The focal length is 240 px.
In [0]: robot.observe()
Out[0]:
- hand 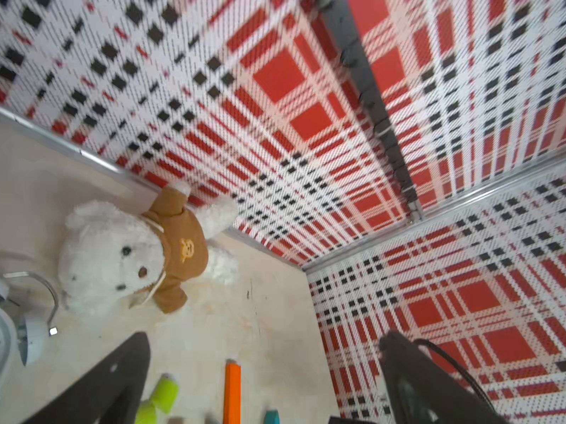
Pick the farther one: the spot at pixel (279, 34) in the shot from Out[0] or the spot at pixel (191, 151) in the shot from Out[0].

That would be the spot at pixel (191, 151) in the shot from Out[0].

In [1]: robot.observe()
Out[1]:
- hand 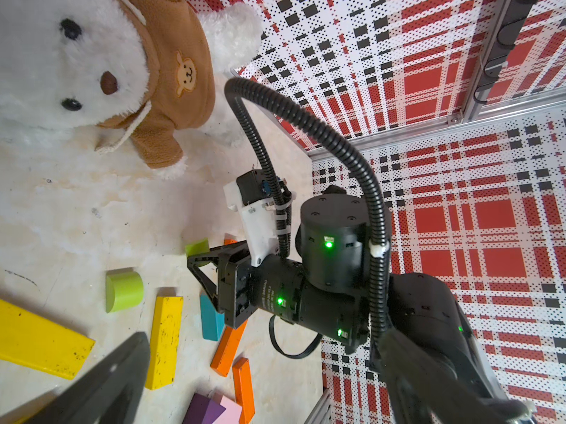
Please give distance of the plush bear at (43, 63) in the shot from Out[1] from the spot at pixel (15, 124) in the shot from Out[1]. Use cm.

My estimate is 5.8 cm.

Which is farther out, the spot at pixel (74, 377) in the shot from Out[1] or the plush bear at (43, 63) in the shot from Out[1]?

The spot at pixel (74, 377) in the shot from Out[1] is the more distant one.

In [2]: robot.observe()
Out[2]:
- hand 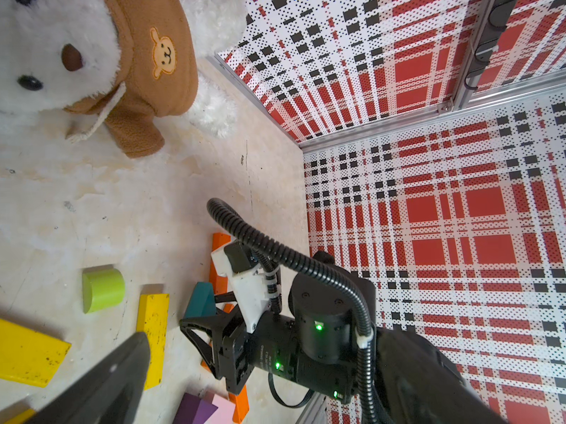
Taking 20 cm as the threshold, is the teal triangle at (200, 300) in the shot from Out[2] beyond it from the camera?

yes

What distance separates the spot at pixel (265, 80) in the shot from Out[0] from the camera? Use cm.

I'd estimate 39.9 cm.

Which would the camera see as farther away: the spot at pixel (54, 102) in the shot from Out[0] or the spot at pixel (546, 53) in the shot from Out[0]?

My answer is the spot at pixel (546, 53) in the shot from Out[0].

